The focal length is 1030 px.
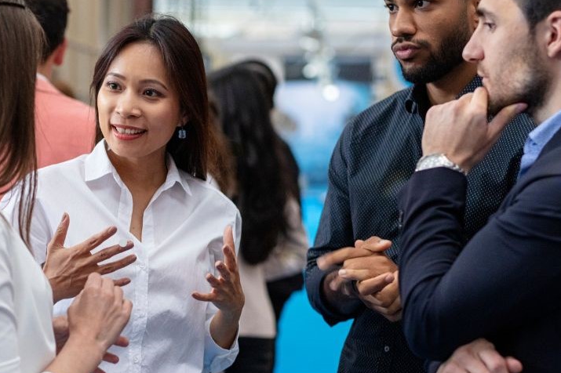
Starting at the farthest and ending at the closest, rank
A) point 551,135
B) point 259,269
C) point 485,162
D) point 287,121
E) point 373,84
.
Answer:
point 373,84
point 287,121
point 259,269
point 485,162
point 551,135

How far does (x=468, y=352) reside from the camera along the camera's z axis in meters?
1.45

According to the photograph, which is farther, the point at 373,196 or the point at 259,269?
the point at 259,269

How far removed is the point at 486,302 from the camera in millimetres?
1362

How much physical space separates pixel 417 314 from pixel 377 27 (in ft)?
69.1

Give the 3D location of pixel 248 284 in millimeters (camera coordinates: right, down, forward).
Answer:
(-114, 350, 3667)

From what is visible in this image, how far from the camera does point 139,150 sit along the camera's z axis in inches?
80.0

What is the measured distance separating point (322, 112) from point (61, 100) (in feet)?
79.2

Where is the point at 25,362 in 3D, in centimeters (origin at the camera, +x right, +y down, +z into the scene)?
(-36, 25, 145)

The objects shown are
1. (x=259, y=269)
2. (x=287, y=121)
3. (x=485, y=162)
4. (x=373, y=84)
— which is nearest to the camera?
(x=485, y=162)

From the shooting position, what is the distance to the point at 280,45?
76.2ft

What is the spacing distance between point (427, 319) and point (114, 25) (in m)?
11.5

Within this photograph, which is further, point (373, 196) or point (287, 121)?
point (287, 121)

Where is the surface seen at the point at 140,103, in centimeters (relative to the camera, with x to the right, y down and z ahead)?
(-28, -17, 203)

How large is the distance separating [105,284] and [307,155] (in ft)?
83.8

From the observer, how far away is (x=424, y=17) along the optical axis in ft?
6.52

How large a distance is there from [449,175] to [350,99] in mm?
24997

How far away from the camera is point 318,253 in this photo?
2132 millimetres

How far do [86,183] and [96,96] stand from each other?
23 cm

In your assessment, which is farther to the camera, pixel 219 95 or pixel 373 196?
pixel 219 95

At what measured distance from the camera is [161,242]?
2.01 metres

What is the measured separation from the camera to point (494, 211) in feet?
6.14

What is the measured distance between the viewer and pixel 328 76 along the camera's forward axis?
2382cm
